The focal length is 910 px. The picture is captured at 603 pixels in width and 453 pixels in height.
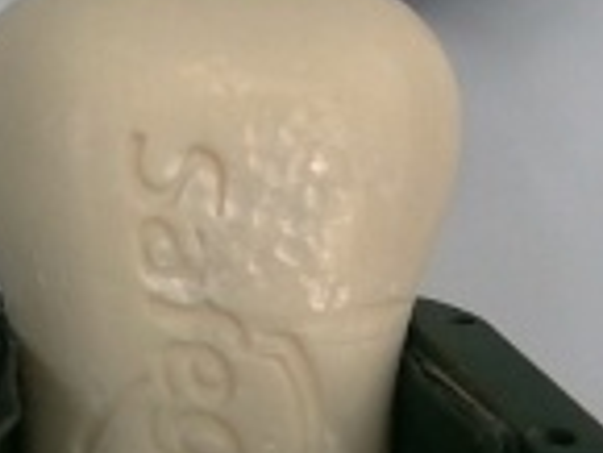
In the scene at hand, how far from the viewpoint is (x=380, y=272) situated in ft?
0.248

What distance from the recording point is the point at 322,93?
72 millimetres

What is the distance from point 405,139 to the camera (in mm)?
76

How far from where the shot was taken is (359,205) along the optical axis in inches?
2.87

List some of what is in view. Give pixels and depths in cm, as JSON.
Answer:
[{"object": "soap bar", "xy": [210, 334], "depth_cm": 6.9}]

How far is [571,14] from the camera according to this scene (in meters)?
0.219

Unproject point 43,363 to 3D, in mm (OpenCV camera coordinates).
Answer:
(-21, 11, 71)

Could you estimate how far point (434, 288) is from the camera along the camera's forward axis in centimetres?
19.9

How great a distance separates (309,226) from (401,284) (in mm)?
12

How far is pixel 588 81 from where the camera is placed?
0.218 metres

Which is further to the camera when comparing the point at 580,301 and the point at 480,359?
the point at 580,301

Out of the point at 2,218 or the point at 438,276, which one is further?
the point at 438,276

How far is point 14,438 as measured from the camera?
0.073 metres

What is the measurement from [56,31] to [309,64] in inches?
0.78

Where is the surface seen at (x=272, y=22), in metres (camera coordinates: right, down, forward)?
(-0.003, -0.016, 0.074)

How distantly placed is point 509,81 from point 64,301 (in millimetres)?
160
